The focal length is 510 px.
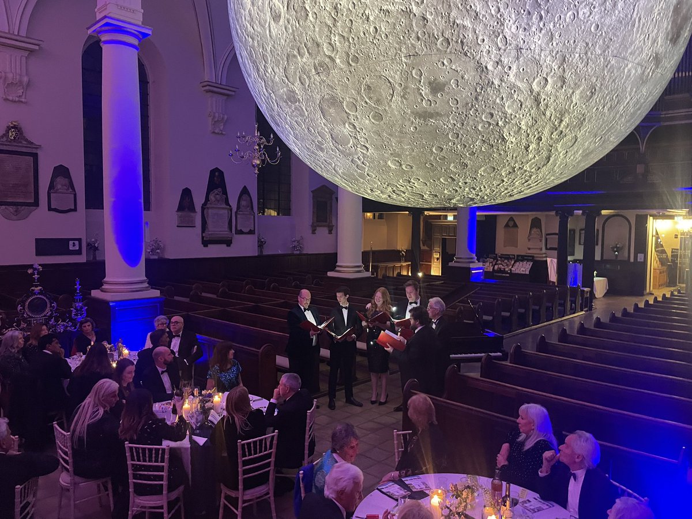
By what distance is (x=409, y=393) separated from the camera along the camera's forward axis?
469 centimetres

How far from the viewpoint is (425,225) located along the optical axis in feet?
76.6

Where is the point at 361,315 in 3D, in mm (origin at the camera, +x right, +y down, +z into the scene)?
(226, 792, 7211)

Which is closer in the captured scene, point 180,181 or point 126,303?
point 126,303

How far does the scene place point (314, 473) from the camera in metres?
3.34

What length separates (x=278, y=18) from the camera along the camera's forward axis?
71 centimetres

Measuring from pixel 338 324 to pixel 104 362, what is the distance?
2757mm

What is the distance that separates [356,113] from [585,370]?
18.0 ft

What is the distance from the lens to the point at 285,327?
24.7 ft

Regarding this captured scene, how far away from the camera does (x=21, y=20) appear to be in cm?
1080

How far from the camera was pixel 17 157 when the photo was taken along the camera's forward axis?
10.9 meters

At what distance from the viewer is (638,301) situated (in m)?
16.8

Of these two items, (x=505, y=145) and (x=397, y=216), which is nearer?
(x=505, y=145)

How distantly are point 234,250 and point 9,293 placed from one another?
237 inches

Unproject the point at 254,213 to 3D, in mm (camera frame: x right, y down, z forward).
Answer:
(-2839, -1433, 15648)

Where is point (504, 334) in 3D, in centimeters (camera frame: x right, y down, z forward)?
(337, 159, 1079)

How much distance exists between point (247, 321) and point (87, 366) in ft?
11.7

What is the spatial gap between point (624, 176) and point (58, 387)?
12513 mm

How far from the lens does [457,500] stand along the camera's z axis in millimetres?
3078

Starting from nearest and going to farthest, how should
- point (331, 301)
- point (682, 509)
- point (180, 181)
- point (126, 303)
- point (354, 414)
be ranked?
point (682, 509) → point (354, 414) → point (126, 303) → point (331, 301) → point (180, 181)

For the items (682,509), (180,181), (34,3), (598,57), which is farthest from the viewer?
(180,181)

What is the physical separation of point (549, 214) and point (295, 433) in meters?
18.4
